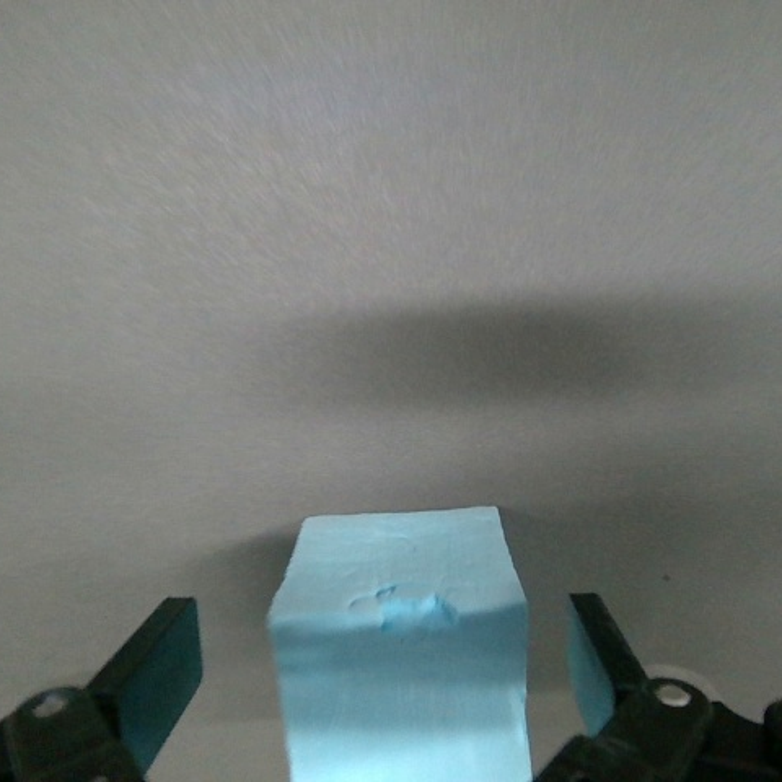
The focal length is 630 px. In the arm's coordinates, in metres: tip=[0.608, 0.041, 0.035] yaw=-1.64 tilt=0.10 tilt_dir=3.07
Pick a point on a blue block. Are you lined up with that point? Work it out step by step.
Blue block: at (396, 618)
Where the gripper would land: (385, 636)
Error right in the picture ≈ 0.004 m
Error up in the picture ≈ 0.016 m
Picture right, in the arm's axes = (cos(yaw), sin(yaw)) = (cos(-1.64), sin(-1.64)) = (-0.069, -0.998)
Picture up, in the arm's axes = (-sin(yaw), cos(yaw)) = (0.998, -0.069)
Move = error right × picture right + error up × picture up = 0.004 × (-0.069, -0.998) + 0.016 × (0.998, -0.069) = (0.016, -0.005) m
Target = tip + move = (0.608, 0.041) + (0.016, -0.005) = (0.624, 0.036) m
Distance to move = √(0.016² + (-0.005)²) = 0.017 m
Lined up (within 0.02 m)? 0.017 < 0.02, so yes
